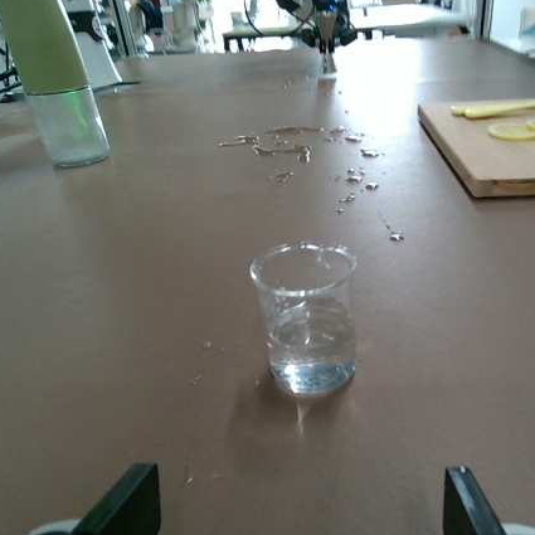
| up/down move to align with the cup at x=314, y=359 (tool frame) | 2.2 centimeters up |
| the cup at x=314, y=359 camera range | 23.6 centimeters |
